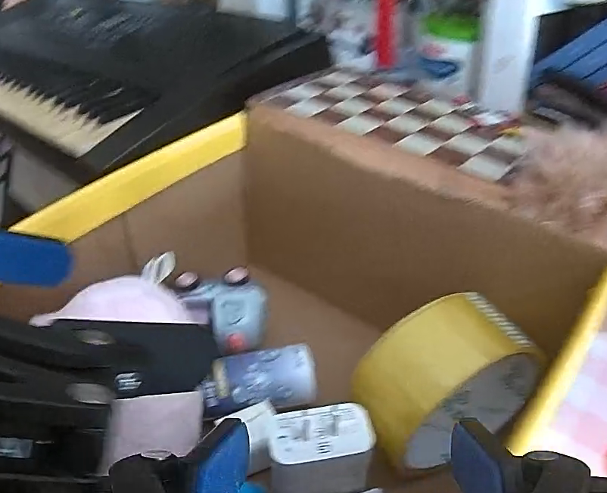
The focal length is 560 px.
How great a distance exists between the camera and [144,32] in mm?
779

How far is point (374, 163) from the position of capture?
302 millimetres

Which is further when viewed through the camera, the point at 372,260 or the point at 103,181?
the point at 372,260

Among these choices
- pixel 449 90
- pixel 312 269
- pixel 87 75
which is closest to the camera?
pixel 312 269

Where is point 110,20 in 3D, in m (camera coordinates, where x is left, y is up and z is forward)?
(0.328, 0.384, 0.860)

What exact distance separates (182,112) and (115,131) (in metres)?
0.075

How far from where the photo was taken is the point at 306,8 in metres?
0.824

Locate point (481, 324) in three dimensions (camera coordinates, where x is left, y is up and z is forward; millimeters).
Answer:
(-79, -34, 242)

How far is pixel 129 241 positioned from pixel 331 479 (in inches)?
6.67

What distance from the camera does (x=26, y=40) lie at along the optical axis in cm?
88.8

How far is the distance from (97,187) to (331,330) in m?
0.167

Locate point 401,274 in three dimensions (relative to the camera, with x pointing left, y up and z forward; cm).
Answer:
(-5.5, -1.6, 31.3)

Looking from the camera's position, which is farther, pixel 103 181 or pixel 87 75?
pixel 87 75

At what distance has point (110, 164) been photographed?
530mm

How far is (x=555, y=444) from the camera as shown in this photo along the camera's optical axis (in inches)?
10.93

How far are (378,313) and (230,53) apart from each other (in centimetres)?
45.4

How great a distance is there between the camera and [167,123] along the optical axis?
56.4 cm

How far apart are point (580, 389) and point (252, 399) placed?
199 millimetres

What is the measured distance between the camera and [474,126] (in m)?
0.504

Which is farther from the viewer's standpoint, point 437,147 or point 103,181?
point 437,147

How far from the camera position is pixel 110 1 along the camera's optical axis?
956mm

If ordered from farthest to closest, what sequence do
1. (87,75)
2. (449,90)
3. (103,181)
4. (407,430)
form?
1. (87,75)
2. (449,90)
3. (103,181)
4. (407,430)

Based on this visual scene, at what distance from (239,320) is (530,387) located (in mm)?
161
